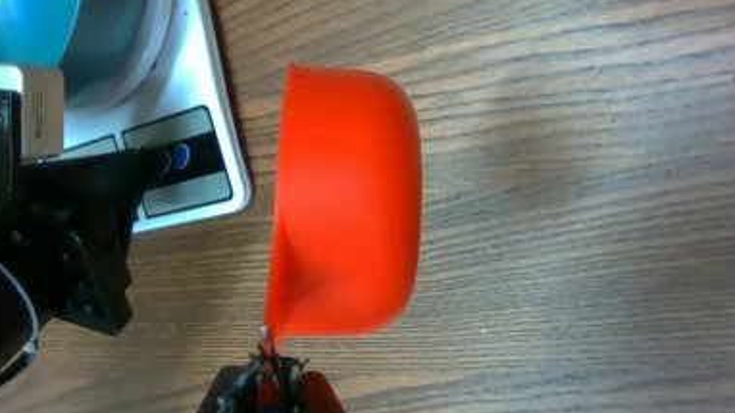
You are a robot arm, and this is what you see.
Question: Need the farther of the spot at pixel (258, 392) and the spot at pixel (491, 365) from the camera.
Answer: The spot at pixel (491, 365)

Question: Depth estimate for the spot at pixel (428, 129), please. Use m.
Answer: 0.32 m

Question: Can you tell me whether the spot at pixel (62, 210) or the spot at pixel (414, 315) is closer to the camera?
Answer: The spot at pixel (62, 210)

